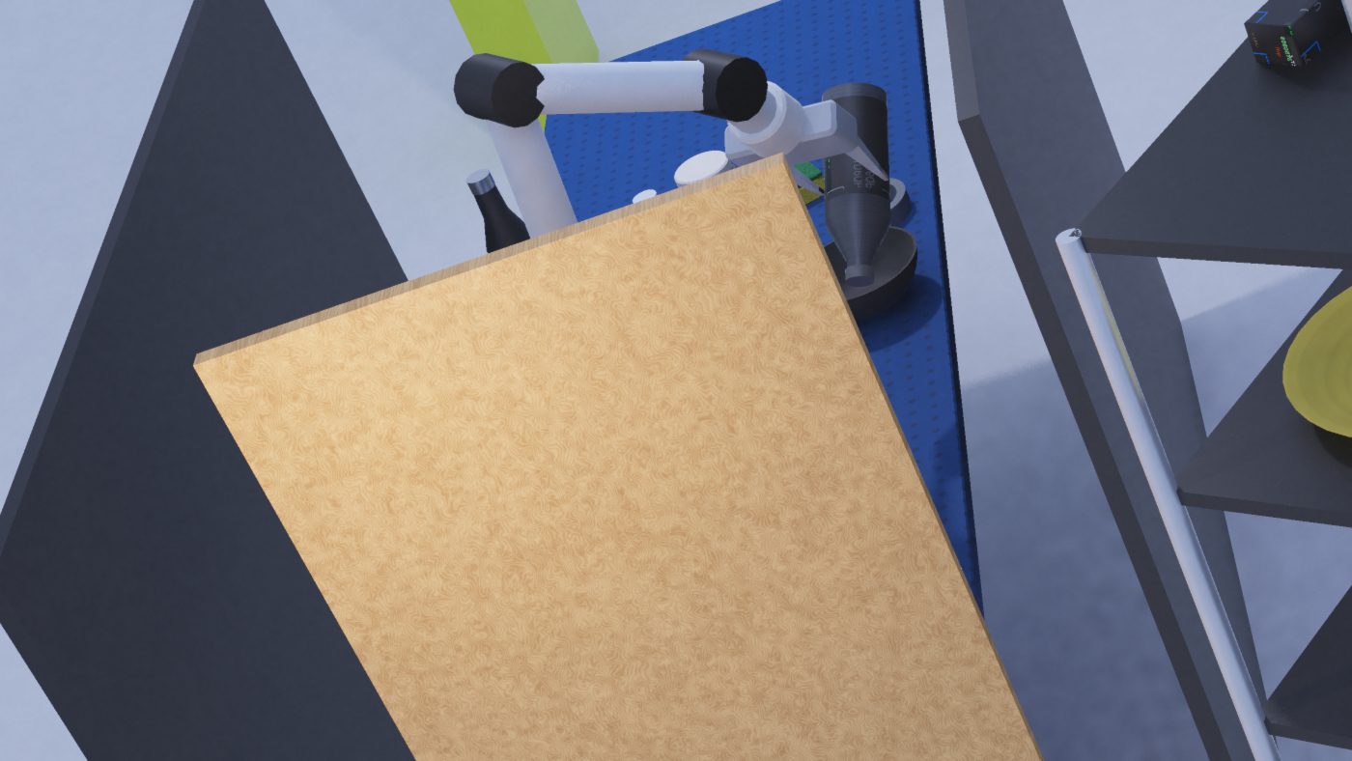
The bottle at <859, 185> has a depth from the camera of 3.17 m.
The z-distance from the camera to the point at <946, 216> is 5.06 m.
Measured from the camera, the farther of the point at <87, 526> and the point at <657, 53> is the point at <657, 53>.
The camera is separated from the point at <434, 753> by 2.94 m.
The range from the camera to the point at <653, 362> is 2.70 m.
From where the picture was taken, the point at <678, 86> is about 2.94 m away.
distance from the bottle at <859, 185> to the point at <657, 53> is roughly 1.14 m
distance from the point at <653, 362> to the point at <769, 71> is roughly 1.44 m
